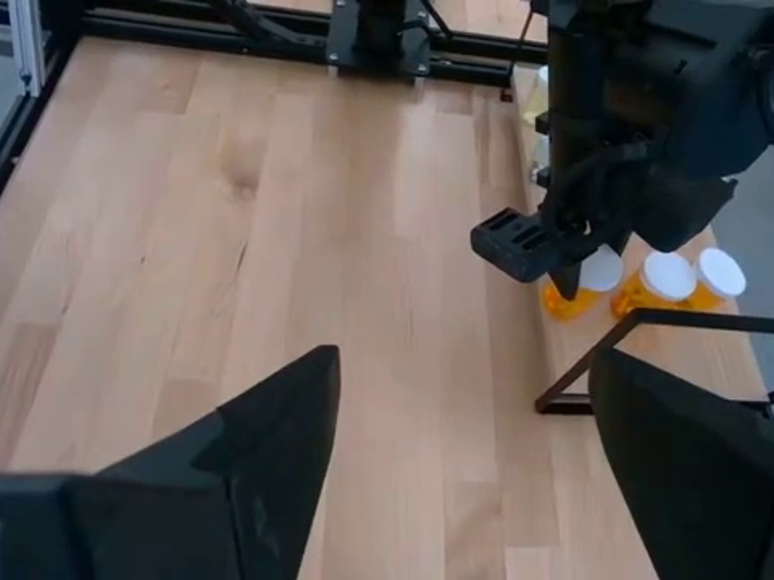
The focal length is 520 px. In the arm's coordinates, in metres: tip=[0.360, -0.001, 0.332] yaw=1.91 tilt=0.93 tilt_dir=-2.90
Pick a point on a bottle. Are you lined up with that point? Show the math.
Bottle: at (661, 284)
Where the gripper would land if lowered vertically: (370, 550)
Error right in the image ≈ 0.219 m
Error up in the image ≈ 0.182 m
Image right, in the arm's axes = (cos(yaw), sin(yaw)) = (cos(1.91), sin(1.91)) = (-0.333, 0.943)
Image up, in the arm's axes = (-sin(yaw), cos(yaw)) = (-0.943, -0.333)
Move = error right × image right + error up × image up = 0.219 × (-0.333, 0.943) + 0.182 × (-0.943, -0.333) = (-0.245, 0.146) m
New position = tip + move = (0.360, -0.001) + (-0.245, 0.146) = (0.115, 0.145) m
Length of the move = √((-0.245)² + 0.146²) = 0.285 m
Lined up (within 0.02 m)? 0.285 ≥ 0.02, so no
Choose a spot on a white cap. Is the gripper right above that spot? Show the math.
White cap: at (718, 271)
Where the gripper would land if lowered vertically: (370, 550)
Error right in the image ≈ 0.273 m
Error up in the image ≈ 0.199 m
Image right, in the arm's axes = (cos(yaw), sin(yaw)) = (cos(1.91), sin(1.91)) = (-0.333, 0.943)
Image up, in the arm's axes = (-sin(yaw), cos(yaw)) = (-0.943, -0.333)
Move = error right × image right + error up × image up = 0.273 × (-0.333, 0.943) + 0.199 × (-0.943, -0.333) = (-0.279, 0.191) m
New position = tip + move = (0.360, -0.001) + (-0.279, 0.191) = (0.081, 0.190) m
Length of the move = √((-0.279)² + 0.191²) = 0.338 m
Lined up (within 0.02 m)? 0.338 ≥ 0.02, so no
